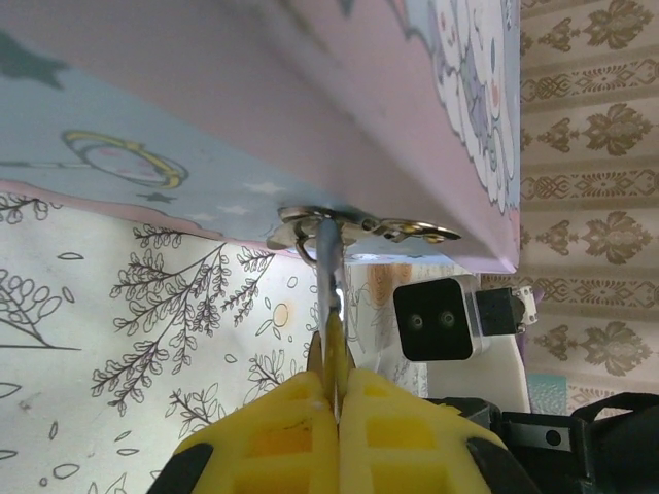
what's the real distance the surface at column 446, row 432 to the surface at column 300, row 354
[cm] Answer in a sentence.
It's about 10.2 centimeters.
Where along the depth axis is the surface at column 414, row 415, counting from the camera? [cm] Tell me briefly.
Somewhere near 7.1 centimeters.
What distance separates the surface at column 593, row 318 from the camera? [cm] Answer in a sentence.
I'd estimate 51.6 centimeters.
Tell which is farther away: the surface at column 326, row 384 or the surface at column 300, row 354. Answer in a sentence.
The surface at column 300, row 354 sits farther back.
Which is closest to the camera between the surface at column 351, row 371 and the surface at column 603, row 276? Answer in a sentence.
Pretty sure it's the surface at column 351, row 371.
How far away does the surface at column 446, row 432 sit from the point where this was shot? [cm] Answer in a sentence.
Its depth is about 6.5 centimeters.
